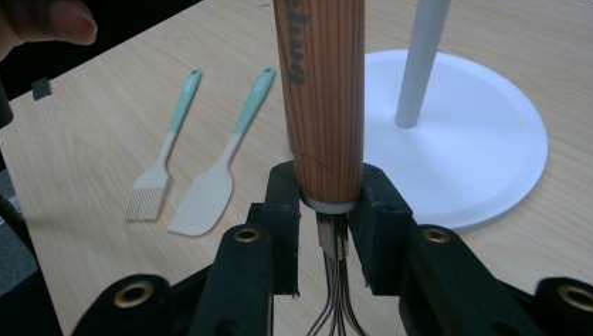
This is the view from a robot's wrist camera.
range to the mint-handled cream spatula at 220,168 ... 28.0 centimetres
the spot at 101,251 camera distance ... 24.8 centimetres
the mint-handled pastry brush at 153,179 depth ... 27.8 centimetres
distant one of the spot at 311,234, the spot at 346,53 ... The spot at 311,234
